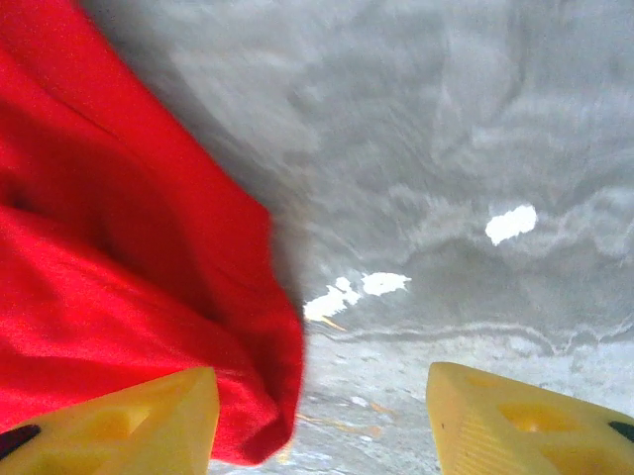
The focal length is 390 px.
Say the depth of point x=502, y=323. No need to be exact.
About 11 cm
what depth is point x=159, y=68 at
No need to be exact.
About 10 cm
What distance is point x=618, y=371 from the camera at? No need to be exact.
About 11 cm
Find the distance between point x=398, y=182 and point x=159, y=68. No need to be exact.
About 7 cm
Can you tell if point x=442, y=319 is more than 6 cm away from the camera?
Yes
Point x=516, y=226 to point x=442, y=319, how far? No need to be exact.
About 3 cm
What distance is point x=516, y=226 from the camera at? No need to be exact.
About 10 cm
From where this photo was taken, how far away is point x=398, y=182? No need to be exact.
About 10 cm
